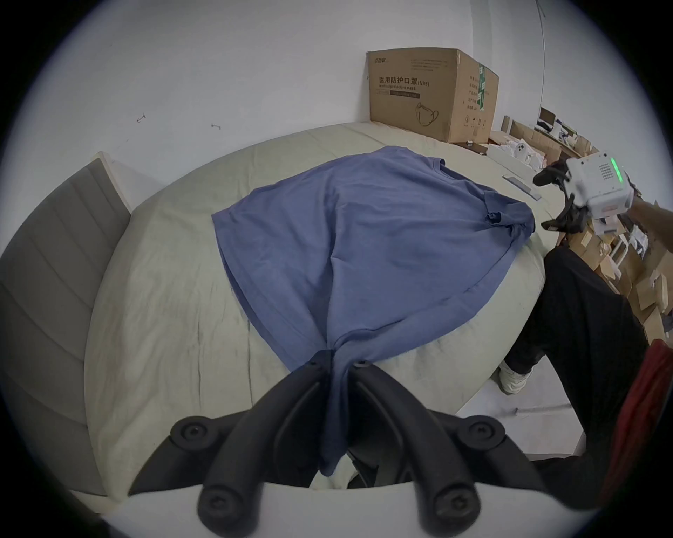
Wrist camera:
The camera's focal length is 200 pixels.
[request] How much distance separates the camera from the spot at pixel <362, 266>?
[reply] Around 251 millimetres.
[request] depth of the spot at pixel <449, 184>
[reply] Around 389 millimetres.
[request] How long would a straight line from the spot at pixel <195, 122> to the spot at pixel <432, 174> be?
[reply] Around 1005 millimetres.
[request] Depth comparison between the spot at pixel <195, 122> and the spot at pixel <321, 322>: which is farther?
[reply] The spot at pixel <195, 122>.
